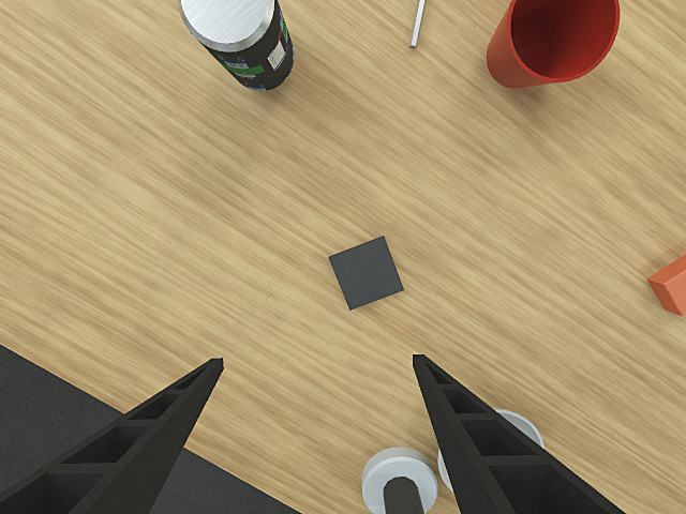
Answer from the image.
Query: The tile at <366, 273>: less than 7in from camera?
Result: No
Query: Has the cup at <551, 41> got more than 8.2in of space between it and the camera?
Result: Yes
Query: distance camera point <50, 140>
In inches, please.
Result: Approx. 15.2in
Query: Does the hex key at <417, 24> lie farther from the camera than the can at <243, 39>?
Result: Yes
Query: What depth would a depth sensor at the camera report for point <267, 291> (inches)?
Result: Approx. 16.4in
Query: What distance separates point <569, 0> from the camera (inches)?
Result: Approx. 12.7in
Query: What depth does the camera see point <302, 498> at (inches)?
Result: Approx. 18.4in
